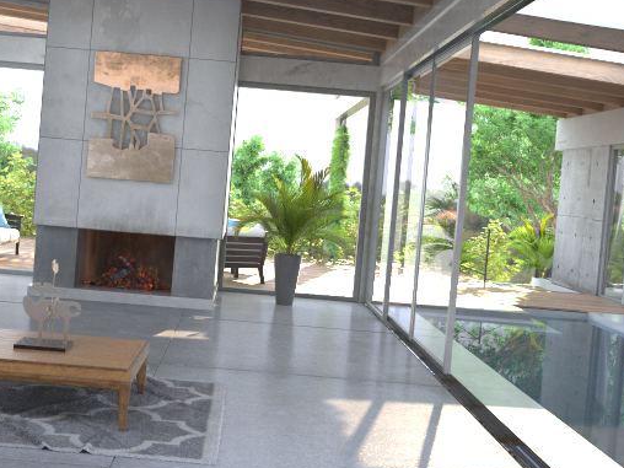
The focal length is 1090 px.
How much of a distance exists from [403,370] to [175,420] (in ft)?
9.95

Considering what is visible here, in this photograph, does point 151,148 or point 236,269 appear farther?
point 236,269

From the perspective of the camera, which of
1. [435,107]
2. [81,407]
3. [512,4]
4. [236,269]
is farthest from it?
[236,269]

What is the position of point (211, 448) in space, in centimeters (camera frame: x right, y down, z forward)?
(-52, 112, 567)

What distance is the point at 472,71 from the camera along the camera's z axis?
343 inches

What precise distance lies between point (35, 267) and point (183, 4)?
3263 millimetres

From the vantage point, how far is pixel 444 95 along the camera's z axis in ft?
32.4

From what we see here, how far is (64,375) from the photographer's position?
19.0ft

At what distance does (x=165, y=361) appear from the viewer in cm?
824

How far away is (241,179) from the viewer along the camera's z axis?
45.3 feet

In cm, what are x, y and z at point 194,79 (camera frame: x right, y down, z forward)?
(-126, -166, 1158)

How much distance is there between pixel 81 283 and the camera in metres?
12.3

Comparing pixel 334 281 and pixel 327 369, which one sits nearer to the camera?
pixel 327 369

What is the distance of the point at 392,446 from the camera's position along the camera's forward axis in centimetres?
616

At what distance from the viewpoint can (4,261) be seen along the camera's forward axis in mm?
13673

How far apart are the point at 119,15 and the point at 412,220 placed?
3.79 m

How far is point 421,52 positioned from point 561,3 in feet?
5.59

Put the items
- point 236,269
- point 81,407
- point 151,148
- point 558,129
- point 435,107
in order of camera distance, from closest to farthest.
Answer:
1. point 81,407
2. point 435,107
3. point 151,148
4. point 236,269
5. point 558,129

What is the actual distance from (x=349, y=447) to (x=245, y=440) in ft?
1.89

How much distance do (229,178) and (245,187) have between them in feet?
3.06

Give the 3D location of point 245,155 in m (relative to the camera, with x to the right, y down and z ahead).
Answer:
(-0.85, -1.00, 13.80)

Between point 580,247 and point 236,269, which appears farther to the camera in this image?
point 580,247

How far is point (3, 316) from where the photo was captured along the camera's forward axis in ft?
32.3
